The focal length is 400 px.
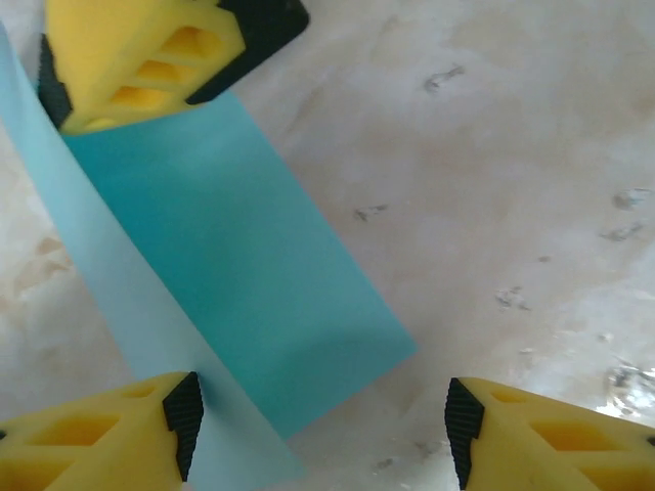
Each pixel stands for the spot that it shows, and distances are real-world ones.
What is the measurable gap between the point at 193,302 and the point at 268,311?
31mm

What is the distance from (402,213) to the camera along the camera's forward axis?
0.458 ft

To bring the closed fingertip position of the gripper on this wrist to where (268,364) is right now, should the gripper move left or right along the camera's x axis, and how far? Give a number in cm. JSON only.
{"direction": "left", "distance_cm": 2.0}

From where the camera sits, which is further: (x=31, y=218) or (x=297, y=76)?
(x=31, y=218)

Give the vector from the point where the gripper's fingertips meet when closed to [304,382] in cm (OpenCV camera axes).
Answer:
(-0.7, 1.3, 4.9)

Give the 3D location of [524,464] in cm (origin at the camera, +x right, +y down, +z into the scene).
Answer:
(3.1, 3.3, 6.0)

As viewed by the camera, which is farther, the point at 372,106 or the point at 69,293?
the point at 69,293

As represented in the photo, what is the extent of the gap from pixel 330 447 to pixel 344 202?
0.282ft

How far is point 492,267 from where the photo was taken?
0.13 metres

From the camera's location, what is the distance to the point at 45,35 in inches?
3.57

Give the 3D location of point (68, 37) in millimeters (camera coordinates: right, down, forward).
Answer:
(-52, -44, 83)

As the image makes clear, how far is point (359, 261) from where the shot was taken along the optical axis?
0.465 ft

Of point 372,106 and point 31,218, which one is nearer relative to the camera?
point 372,106

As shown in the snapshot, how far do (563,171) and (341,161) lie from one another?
0.240ft

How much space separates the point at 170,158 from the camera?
0.541 ft

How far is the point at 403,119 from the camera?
14.3cm

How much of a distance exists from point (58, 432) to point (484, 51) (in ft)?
0.52

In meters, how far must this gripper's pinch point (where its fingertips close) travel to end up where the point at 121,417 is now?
0.04

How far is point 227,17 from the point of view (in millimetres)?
65

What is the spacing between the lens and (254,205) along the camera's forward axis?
0.505 feet

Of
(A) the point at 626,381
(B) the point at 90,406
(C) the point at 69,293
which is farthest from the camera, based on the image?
(C) the point at 69,293

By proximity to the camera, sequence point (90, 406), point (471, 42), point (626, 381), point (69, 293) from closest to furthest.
1. point (90, 406)
2. point (626, 381)
3. point (471, 42)
4. point (69, 293)

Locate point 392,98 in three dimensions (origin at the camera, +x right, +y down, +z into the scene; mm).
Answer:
(26, -54, 144)

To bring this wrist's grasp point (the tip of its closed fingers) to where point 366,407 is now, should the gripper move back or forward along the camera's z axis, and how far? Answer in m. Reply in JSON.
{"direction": "forward", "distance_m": 0.043}

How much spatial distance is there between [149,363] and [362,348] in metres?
0.08

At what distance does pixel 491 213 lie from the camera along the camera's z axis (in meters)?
0.13
